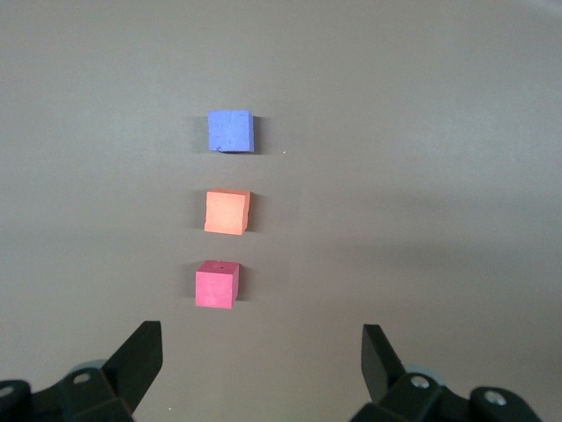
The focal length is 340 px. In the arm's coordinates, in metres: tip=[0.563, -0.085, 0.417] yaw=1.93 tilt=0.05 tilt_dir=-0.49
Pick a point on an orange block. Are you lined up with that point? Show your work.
Orange block: at (226, 206)
Going straight down, the gripper lands at: (286, 221)
Gap right in the picture ≈ -0.089 m
Gap up in the picture ≈ 0.033 m
Picture right, in the arm's axes = (cos(yaw), sin(yaw)) = (cos(1.93), sin(1.93)) = (-0.352, 0.936)
Picture up, in the arm's axes = (-sin(yaw), cos(yaw)) = (-0.936, -0.352)
Move = gap right * picture right + gap up * picture up = -0.089 * (-0.352, 0.936) + 0.033 * (-0.936, -0.352) = (0.000, -0.095) m
Target = tip + move = (0.563, -0.085) + (0.000, -0.095) = (0.563, -0.180) m
Distance to move = sqrt(0.000^2 + (-0.095)^2) = 0.095 m
Lined up (within 0.02 m)? 0.095 >= 0.02, so no
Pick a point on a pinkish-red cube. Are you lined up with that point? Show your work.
Pinkish-red cube: at (215, 276)
Going straight down, the gripper lands at: (286, 221)
Gap right in the picture ≈ -0.114 m
Gap up in the picture ≈ -0.079 m
Picture right, in the arm's axes = (cos(yaw), sin(yaw)) = (cos(1.93), sin(1.93)) = (-0.352, 0.936)
Picture up, in the arm's axes = (-sin(yaw), cos(yaw)) = (-0.936, -0.352)
Move = gap right * picture right + gap up * picture up = -0.114 * (-0.352, 0.936) + (-0.079) * (-0.936, -0.352) = (0.114, -0.079) m
Target = tip + move = (0.563, -0.085) + (0.114, -0.079) = (0.677, -0.164) m
Distance to move = sqrt(0.114^2 + (-0.079)^2) = 0.139 m
Lined up (within 0.02 m)? 0.139 >= 0.02, so no
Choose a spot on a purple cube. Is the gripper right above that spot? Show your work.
Purple cube: at (231, 127)
Going straight down, the gripper lands at: (286, 221)
Gap right in the picture ≈ -0.078 m
Gap up in the picture ≈ 0.152 m
Picture right, in the arm's axes = (cos(yaw), sin(yaw)) = (cos(1.93), sin(1.93)) = (-0.352, 0.936)
Picture up, in the arm's axes = (-sin(yaw), cos(yaw)) = (-0.936, -0.352)
Move = gap right * picture right + gap up * picture up = -0.078 * (-0.352, 0.936) + 0.152 * (-0.936, -0.352) = (-0.115, -0.127) m
Target = tip + move = (0.563, -0.085) + (-0.115, -0.127) = (0.448, -0.212) m
Distance to move = sqrt((-0.115)^2 + (-0.127)^2) = 0.171 m
Lined up (within 0.02 m)? 0.171 >= 0.02, so no
